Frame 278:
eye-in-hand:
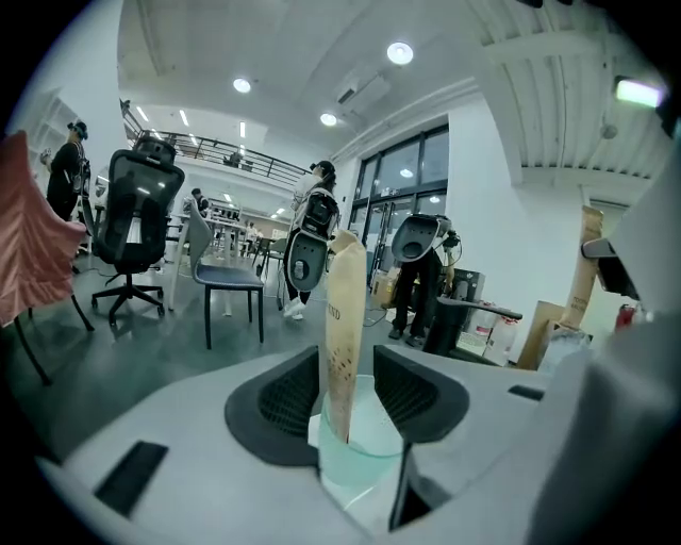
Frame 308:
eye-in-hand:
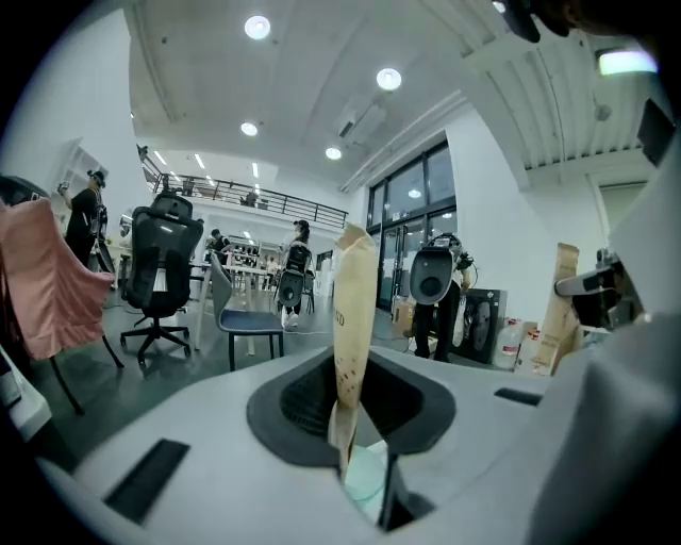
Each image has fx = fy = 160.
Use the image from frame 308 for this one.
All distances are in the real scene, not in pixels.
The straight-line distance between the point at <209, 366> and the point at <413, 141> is 555 cm.
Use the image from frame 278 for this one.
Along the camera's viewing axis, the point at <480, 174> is 198 cm out.
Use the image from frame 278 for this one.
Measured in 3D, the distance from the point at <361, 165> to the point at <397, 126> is 193 cm.
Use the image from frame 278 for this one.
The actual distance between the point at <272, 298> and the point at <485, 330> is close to 249 cm.
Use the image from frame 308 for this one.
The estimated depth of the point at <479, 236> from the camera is 213 cm.
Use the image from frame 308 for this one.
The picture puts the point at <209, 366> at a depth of 86 cm.
